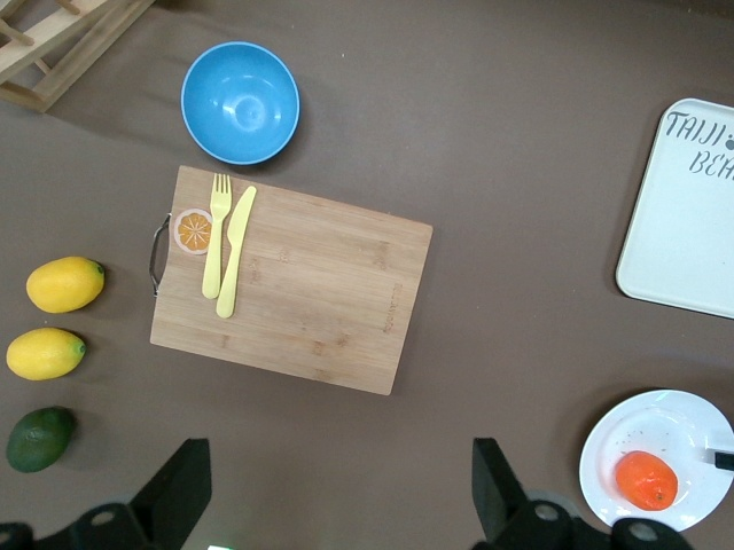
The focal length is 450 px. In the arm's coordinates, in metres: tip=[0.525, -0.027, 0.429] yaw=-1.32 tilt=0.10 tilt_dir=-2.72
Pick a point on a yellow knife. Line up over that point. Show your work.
Yellow knife: at (237, 222)
Going straight down, the gripper lands at: (357, 266)
Gap right in the image ≈ -0.150 m
Gap up in the image ≈ 0.060 m
Image right, in the arm's axes = (cos(yaw), sin(yaw)) = (cos(-1.32), sin(-1.32)) = (0.248, -0.969)
Image up, in the arm's axes = (-sin(yaw), cos(yaw)) = (0.969, 0.248)
Move = gap right · image right + gap up · image up = -0.150 · (0.248, -0.969) + 0.060 · (0.969, 0.248) = (0.021, 0.160) m
Target = tip + move = (0.525, -0.027) + (0.021, 0.160) = (0.546, 0.133) m
Length of the move = √(0.021² + 0.160²) = 0.161 m
Already lined up (within 0.02 m)? 0.161 ≥ 0.02, so no
